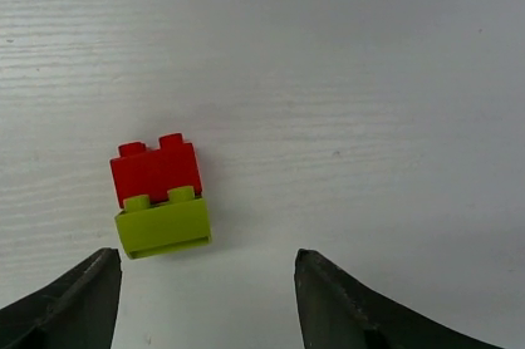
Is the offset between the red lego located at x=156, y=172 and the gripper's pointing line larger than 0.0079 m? Yes.
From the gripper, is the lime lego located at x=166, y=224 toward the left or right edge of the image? left
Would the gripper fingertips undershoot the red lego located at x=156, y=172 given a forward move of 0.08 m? No.
